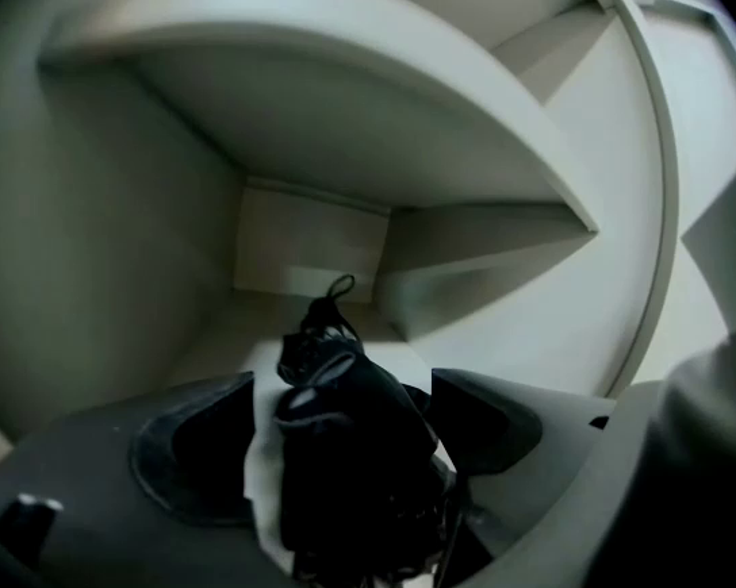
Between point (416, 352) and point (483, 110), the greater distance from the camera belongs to point (416, 352).
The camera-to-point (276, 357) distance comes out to twenty-three centimetres.
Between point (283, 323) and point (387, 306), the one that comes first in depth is point (283, 323).
